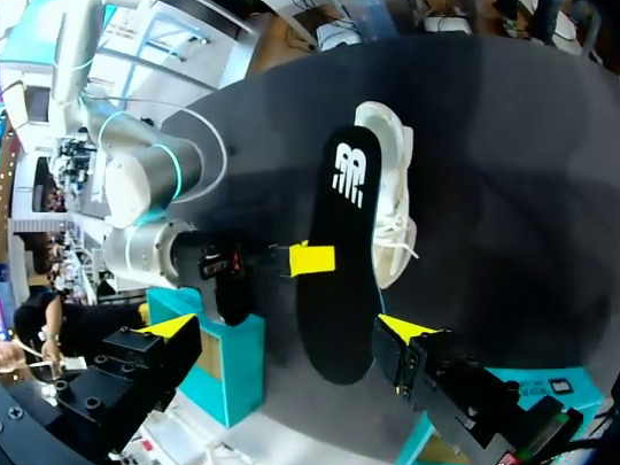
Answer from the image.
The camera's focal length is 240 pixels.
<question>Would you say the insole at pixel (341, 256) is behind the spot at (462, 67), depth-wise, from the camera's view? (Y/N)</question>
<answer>N</answer>
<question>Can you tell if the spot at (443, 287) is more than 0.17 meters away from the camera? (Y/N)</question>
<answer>Y</answer>
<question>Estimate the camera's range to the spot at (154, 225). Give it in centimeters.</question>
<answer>27.4 centimeters</answer>
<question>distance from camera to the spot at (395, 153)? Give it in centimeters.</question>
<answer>31.4 centimeters</answer>
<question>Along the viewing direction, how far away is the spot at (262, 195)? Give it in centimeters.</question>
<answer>54.8 centimeters</answer>
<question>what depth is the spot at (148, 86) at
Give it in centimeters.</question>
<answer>262.5 centimeters</answer>
